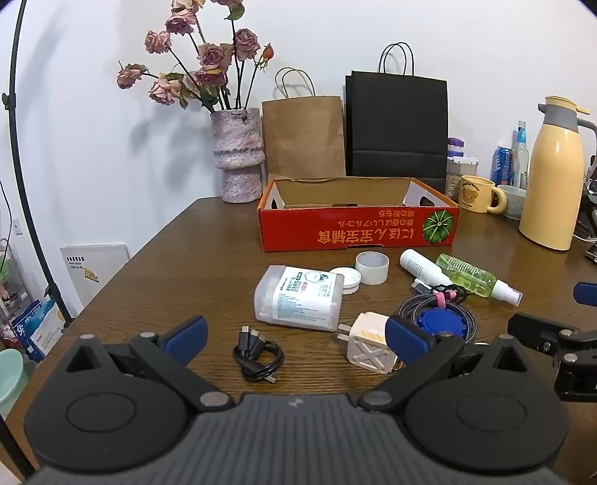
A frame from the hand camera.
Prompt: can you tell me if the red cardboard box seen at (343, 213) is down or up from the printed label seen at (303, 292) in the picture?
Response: up

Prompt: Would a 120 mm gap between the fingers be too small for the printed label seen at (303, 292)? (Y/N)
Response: N

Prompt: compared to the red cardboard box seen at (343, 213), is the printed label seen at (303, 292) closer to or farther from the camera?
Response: closer

